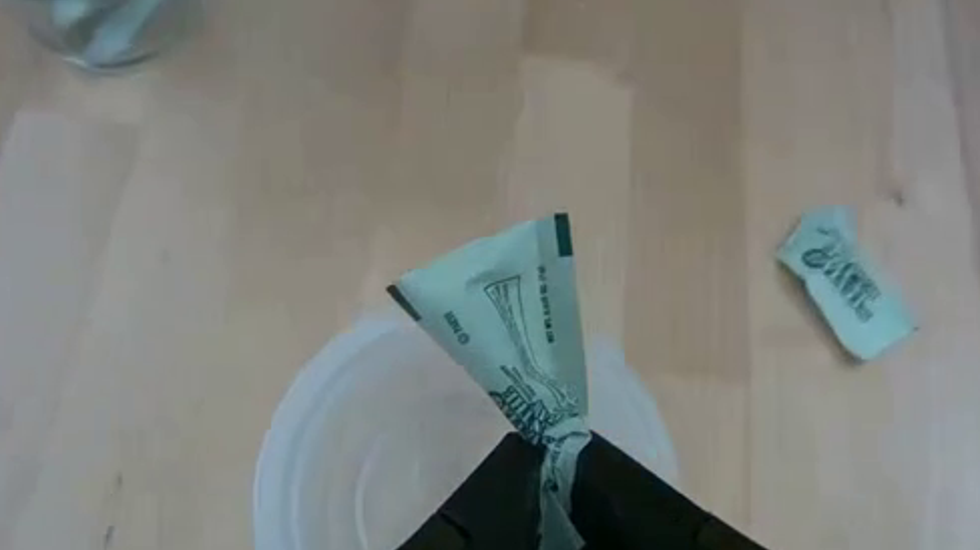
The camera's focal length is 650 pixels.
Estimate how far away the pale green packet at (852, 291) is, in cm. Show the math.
Real size ≈ 5.7 cm
Opposite edges: (803, 217), (889, 346)
Apparent size = √((889 − 803)² + (346 − 217)²) = 155 px
Depth = focal length × real size / apparent size = 650 × 5.7 / 155 = 23.9 cm
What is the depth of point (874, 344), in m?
0.24
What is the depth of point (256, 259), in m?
0.23
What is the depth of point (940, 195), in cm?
26.3
